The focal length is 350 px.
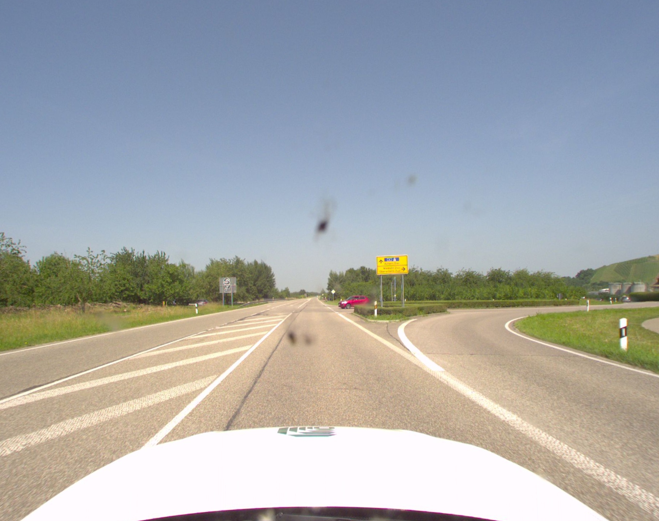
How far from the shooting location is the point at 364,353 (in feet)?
29.8

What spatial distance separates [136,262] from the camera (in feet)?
161

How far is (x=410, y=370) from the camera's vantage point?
7091 millimetres

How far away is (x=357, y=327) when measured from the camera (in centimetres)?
1636

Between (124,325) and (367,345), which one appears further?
(124,325)

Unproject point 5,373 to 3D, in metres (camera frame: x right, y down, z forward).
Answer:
(-6.85, 2.34, 6.67)

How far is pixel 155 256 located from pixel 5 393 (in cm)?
5154

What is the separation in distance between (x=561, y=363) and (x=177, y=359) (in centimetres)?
879

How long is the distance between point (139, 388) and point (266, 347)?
4872mm

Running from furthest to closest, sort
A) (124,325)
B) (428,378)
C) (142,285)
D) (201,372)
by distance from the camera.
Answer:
1. (142,285)
2. (124,325)
3. (201,372)
4. (428,378)

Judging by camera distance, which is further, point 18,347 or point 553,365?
point 18,347

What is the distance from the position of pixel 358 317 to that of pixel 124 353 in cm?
1725

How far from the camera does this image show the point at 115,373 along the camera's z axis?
22.0 feet

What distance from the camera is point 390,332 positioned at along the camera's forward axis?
1423 centimetres

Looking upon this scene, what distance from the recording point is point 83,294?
30.3 m

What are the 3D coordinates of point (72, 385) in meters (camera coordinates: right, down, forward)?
(-4.58, 2.18, 5.68)

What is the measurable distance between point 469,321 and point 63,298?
33.7 m

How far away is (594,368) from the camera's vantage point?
7.33m

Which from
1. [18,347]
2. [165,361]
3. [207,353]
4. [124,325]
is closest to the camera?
[165,361]

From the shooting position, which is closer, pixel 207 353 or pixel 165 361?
pixel 165 361

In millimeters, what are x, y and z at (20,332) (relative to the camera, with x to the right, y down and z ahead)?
(-12933, 2922, 13377)

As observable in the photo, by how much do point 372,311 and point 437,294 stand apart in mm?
42516

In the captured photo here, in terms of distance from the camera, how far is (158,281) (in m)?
50.1
